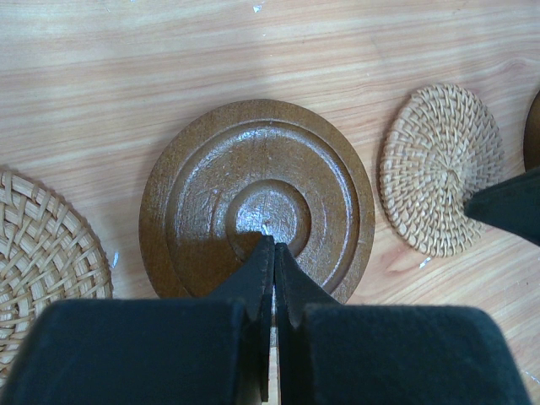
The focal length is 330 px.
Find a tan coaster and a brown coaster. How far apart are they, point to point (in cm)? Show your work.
Tan coaster: pixel (443, 143), depth ≈ 18.7 cm
Brown coaster: pixel (256, 168), depth ≈ 14.4 cm
Offset in the image plane ≈ 10.6 cm
Depth offset = 18.7 − 14.4 = 4.3 cm
Distance = √(offset in the image plane² + depth offset²) = √(10.6² + 4.3²) = 11.4 cm
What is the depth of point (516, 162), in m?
0.221
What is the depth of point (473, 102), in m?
0.197
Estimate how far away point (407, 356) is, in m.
0.030
